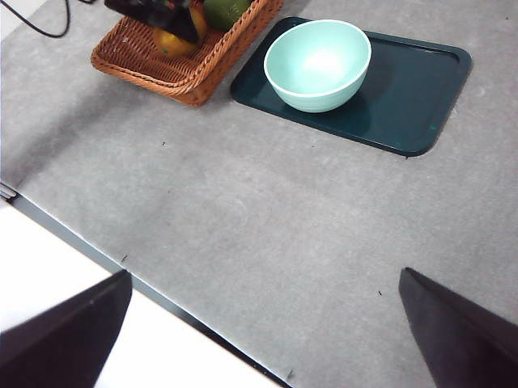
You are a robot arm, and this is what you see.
**Question:** How wide is the bowl from the gripper's point of view in mm?
**Answer:** Around 120 millimeters

